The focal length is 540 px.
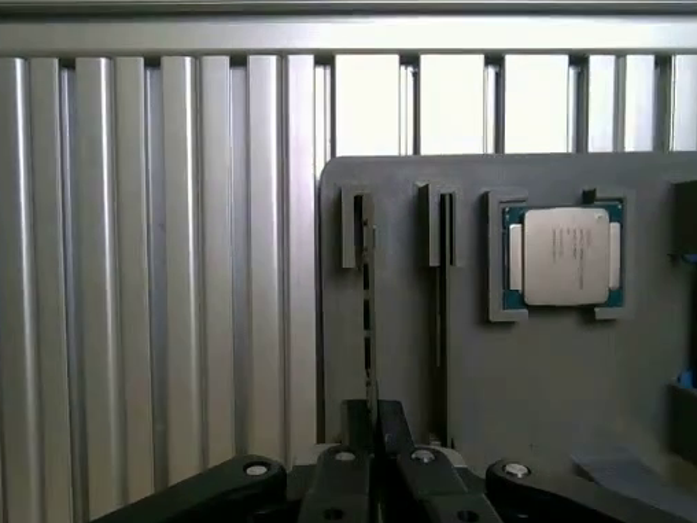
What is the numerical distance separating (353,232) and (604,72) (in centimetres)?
14.4

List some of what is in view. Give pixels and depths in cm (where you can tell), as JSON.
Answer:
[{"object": "long thin green ram", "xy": [369, 309]}, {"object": "square silver CPU", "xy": [564, 257], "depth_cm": 23.7}]

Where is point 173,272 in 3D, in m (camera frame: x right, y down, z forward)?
(-0.083, 0.005, 0.252)

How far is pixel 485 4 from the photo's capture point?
257mm

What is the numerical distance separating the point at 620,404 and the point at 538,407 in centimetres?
3.9

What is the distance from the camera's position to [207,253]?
0.831ft

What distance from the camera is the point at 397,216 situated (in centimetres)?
24.9

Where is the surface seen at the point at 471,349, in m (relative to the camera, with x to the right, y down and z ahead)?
(0.057, 0.041, 0.251)

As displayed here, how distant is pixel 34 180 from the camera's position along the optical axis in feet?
0.819

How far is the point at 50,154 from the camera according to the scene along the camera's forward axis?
0.250 metres

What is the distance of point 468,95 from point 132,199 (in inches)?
6.52

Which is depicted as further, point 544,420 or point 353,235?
point 544,420

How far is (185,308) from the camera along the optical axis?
9.96 inches

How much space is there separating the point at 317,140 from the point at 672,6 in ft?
0.590

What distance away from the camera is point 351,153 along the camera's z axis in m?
0.254

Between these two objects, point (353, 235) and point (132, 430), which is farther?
point (132, 430)

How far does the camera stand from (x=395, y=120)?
25.6cm
